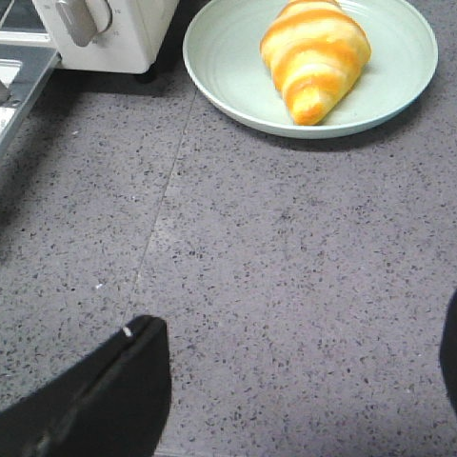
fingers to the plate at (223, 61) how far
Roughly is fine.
I estimate 32 cm.

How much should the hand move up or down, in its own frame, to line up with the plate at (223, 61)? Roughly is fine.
Shift 6 cm up.

